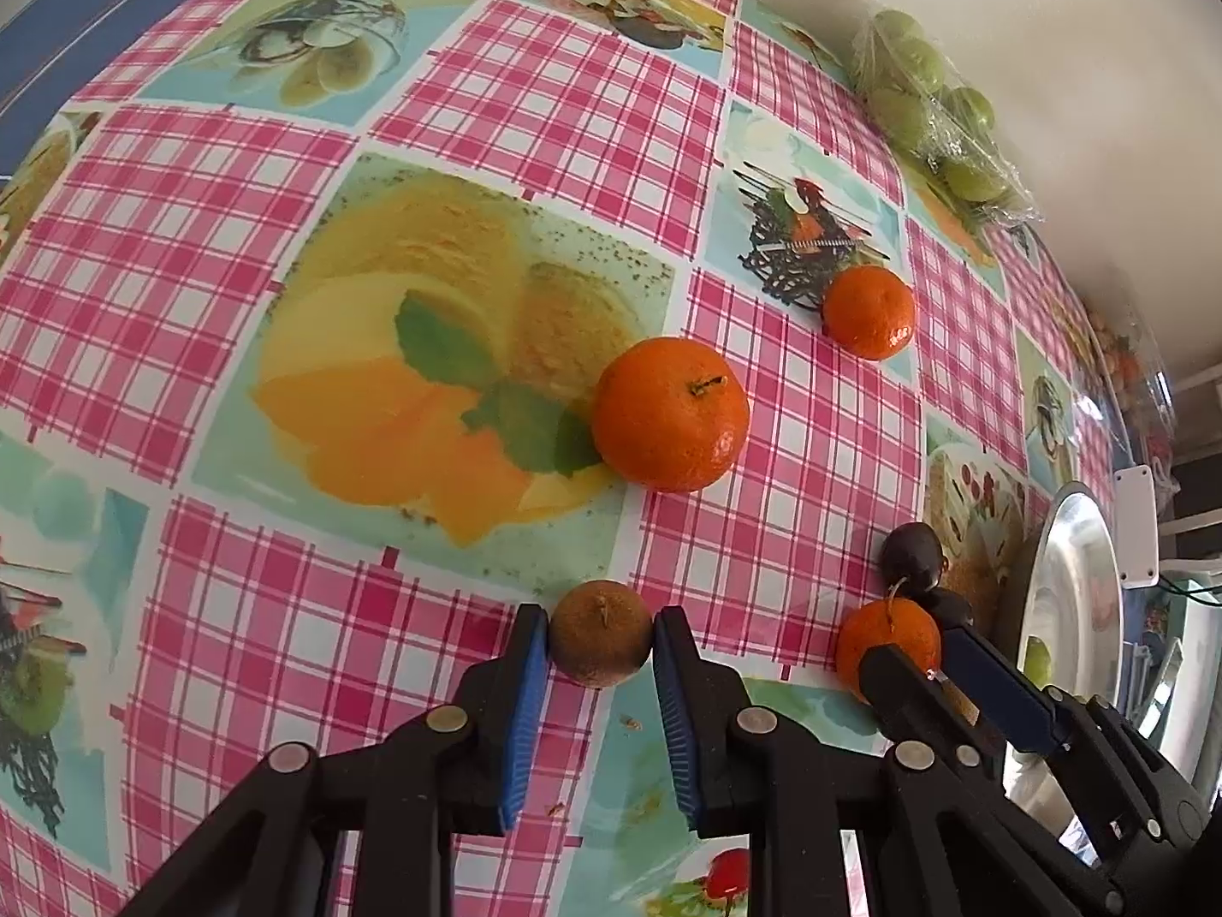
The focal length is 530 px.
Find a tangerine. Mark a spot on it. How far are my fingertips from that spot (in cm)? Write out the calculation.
Where the fingertips would meet: at (594, 618), depth: about 13.1 cm
Tangerine: at (673, 413), depth: about 11.8 cm
Forward = object depth - fingertip depth = 11.8 - 13.1 = -1.3 cm
Right of the fingertips: about 1.8 cm
Down from the fingertips: about -5.0 cm
Straight-line distance = sqrt(forward^2 + right^2 + down^2) = sqrt((-1.3)^2 + 1.8^2 + (-5.0)^2) = 5.5 cm
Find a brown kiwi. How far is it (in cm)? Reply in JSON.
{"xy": [602, 622], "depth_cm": 11.0}
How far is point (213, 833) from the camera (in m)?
0.04
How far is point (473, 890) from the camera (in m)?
0.11
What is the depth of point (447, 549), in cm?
12.5
